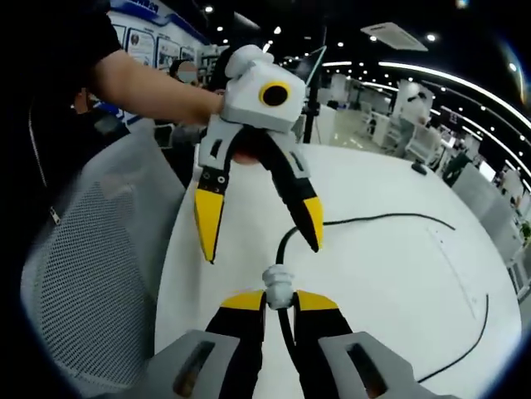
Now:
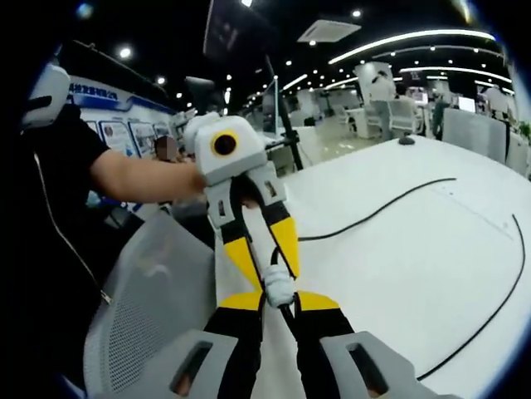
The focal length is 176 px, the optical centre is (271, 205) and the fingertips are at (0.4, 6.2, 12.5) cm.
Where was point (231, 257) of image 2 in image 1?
[196, 207]
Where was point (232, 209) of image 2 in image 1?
[226, 155]
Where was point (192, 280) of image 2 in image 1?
[155, 214]
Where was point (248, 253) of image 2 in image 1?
[218, 216]
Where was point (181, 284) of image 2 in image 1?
[142, 215]
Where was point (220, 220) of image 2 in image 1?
[207, 159]
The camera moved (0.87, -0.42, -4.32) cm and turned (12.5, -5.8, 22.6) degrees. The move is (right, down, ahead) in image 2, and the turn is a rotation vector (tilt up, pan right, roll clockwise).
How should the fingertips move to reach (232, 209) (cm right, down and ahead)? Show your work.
Same point in image 1: (226, 155)
Lens distortion: small
Without the rotation = (226, 155) rotated by (-12.5, 5.8, -22.6) degrees = (238, 211)
Disparity in x = 238 − 232 = 6 px, too small to triangulate
Estimated depth ≈ 17.5 cm
Right of the camera = (x − centre x) × depth / focal length = (232 − 271) × 17.5 / 176 = -3.9 cm
Down from the camera = (y − centre y) × depth / focal length = (209 − 205) × 17.5 / 176 = 0.4 cm
From the fingertips = (right, down, depth) − fingertips = (-3.9, 0.4, 17.5) − (0.4, 6.2, 12.5) = (-4.3, -5.8, 5.0) cm
Is that point where the fingertips would close? no
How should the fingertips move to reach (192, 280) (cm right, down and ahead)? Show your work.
Same point in image 1: (155, 214)
Lens distortion: too large to triangulate
Estimated depth ≈ 29.0 cm
Right of the camera ≈ -15.0 cm
Down from the camera ≈ 14.2 cm
From the fingertips = (right, down, depth) − fingertips = (-15.0, 14.2, 29.0) − (0.4, 6.2, 12.5) = (-15.4, 8.0, 16.5) cm
Is that point where the fingertips would close? no
